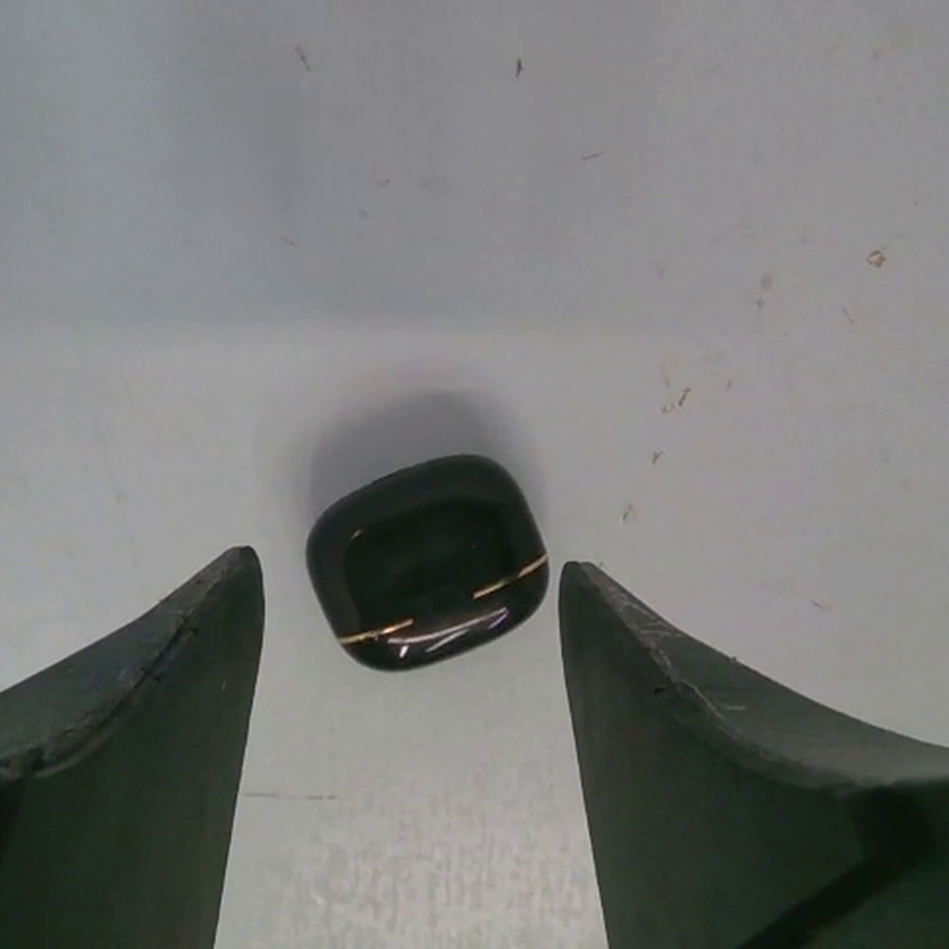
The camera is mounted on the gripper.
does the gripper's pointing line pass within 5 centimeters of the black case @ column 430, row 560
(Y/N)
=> Y
